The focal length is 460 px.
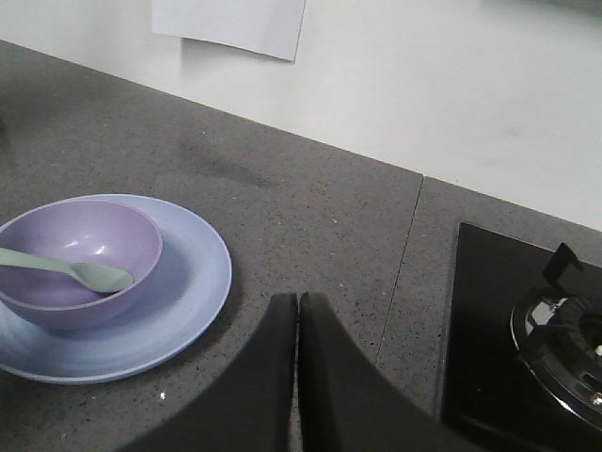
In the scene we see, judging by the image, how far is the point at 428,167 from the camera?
70.6 centimetres

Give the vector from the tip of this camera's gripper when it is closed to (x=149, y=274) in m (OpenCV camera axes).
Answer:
(-0.123, 0.022, 0.257)

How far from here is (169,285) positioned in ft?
1.450

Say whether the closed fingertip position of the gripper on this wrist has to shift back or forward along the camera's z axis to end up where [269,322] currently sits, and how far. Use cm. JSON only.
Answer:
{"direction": "back", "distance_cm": 2.2}

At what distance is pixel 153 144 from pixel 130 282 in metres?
0.278

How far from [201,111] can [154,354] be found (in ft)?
1.581

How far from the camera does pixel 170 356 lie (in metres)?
0.356

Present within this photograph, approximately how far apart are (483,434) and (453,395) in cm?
3.6

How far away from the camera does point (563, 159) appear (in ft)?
2.087

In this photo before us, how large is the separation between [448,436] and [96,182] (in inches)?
22.36

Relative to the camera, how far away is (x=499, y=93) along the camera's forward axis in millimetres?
619

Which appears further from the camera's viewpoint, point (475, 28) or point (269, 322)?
point (475, 28)

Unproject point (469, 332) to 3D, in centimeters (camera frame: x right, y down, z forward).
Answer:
(16.6, 12.2, 46.2)

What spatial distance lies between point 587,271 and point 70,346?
0.574m

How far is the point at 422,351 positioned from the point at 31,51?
822mm

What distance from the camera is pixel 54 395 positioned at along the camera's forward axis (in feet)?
1.135

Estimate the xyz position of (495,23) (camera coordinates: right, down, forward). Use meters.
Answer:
(0.239, -0.230, 0.580)

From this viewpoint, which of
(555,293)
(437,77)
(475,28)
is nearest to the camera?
(555,293)

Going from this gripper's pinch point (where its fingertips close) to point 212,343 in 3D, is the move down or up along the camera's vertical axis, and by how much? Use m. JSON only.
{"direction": "down", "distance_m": 0.086}

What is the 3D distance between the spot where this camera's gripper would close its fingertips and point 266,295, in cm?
34.6

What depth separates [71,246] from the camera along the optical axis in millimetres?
452

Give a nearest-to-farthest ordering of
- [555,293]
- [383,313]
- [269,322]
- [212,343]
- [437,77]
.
[269,322]
[212,343]
[383,313]
[555,293]
[437,77]

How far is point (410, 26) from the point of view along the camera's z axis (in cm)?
61.5

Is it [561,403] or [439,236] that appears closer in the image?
[561,403]

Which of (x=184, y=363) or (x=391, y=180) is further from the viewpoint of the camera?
(x=391, y=180)

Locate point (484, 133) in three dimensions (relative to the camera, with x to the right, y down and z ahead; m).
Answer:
(0.256, -0.106, 0.652)

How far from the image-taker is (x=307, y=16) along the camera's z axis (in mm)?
651
